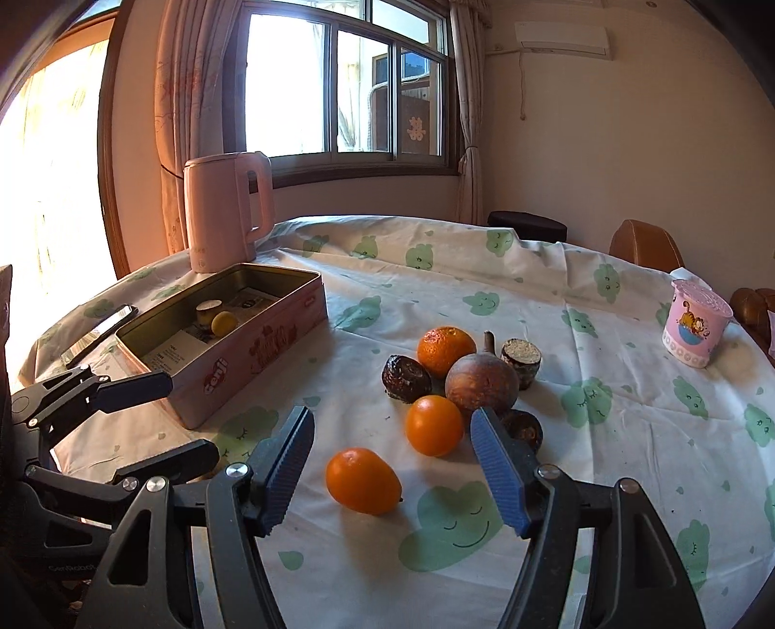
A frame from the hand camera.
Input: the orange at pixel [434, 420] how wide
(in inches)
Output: 1.4 inches
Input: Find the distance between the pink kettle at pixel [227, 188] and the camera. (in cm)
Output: 41.1 centimeters
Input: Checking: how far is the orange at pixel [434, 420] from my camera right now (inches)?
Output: 6.4 inches
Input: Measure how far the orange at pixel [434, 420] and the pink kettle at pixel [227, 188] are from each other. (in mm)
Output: 494 millimeters
